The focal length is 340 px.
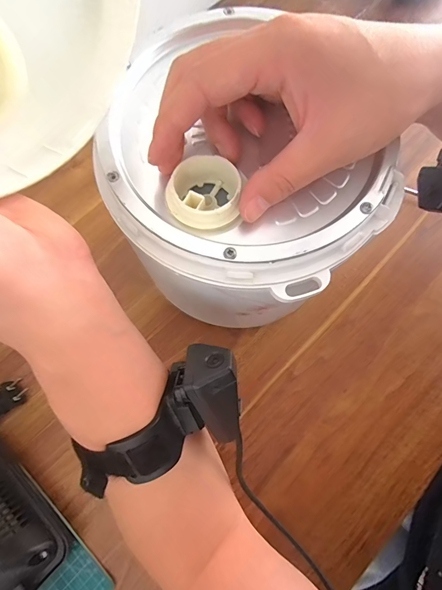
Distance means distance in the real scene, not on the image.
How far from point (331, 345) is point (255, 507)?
175 millimetres

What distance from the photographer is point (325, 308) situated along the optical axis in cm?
38.3

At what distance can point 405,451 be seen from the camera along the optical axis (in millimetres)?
345

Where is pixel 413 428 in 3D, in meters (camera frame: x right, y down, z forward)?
(0.199, 0.138, 0.350)

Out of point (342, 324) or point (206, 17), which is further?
point (342, 324)

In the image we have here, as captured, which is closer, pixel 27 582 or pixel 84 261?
pixel 84 261

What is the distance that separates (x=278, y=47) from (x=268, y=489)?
35.0cm

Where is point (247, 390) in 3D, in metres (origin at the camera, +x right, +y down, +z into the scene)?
(0.028, 0.101, 0.358)

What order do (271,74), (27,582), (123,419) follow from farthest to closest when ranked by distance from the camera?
1. (27,582)
2. (123,419)
3. (271,74)

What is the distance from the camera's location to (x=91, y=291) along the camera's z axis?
16.1cm

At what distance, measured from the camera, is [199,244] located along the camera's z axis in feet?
0.626

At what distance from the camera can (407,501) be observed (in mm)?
332

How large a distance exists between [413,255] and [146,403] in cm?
35.0

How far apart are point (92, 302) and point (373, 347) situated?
313mm

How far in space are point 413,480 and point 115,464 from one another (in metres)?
0.305

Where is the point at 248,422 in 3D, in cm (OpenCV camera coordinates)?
(2.8, 13.0, 34.7)

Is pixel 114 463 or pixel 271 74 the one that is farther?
pixel 114 463

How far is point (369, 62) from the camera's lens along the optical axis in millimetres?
155

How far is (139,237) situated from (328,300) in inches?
9.88

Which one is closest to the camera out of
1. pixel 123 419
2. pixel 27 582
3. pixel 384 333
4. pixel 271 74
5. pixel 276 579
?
pixel 271 74

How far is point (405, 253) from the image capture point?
0.392m

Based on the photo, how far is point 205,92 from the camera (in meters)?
0.162

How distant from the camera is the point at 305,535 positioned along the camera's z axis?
0.320 metres
